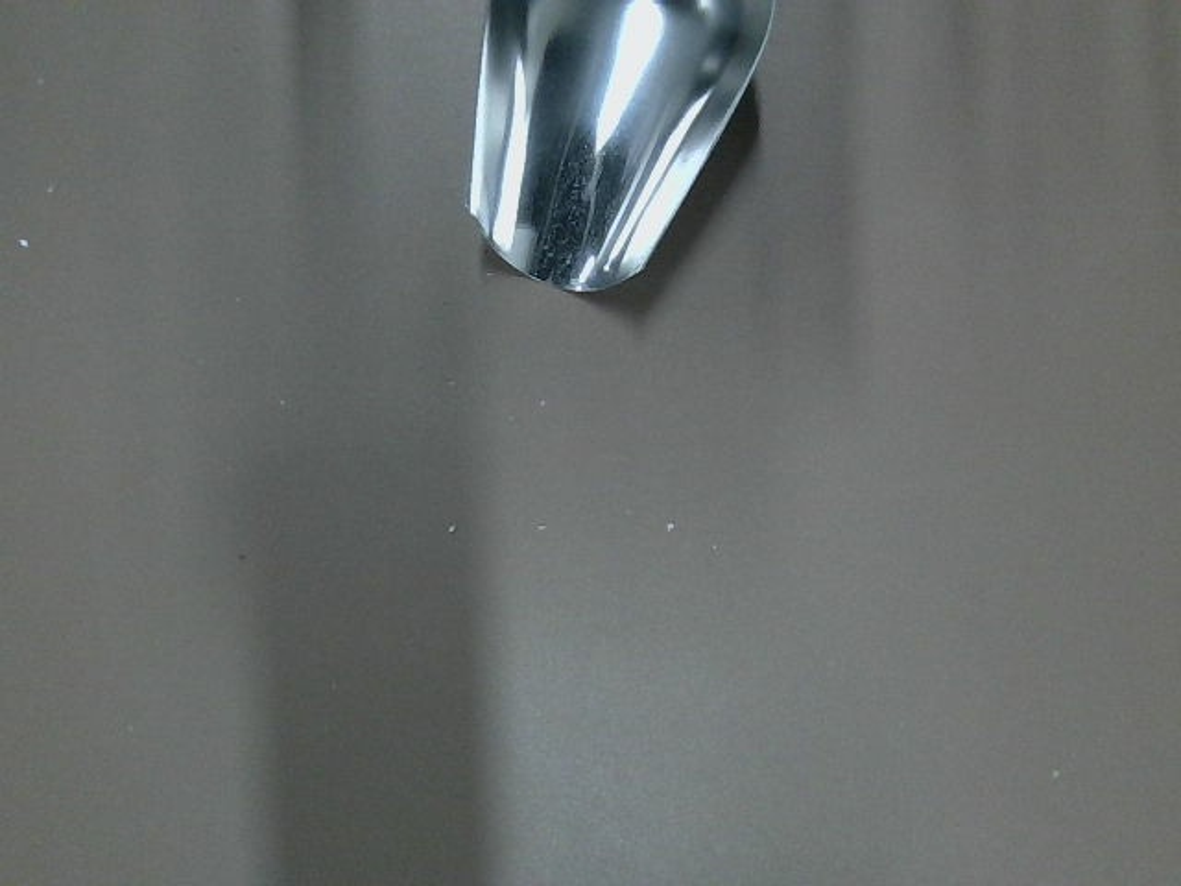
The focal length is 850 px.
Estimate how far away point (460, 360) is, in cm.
33.2
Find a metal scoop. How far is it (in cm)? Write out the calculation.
Pixel: (567, 192)
Edges: (477, 130), (710, 148)
Size in pixels = √((710 - 477)² + (148 - 130)²) = 234 px
Physical size ≈ 8.6 cm
Distance = focal length · physical size / size in pixels = 850 · 8.6 / 234 = 31.2 cm
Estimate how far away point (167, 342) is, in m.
0.333
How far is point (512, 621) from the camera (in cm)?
33.3
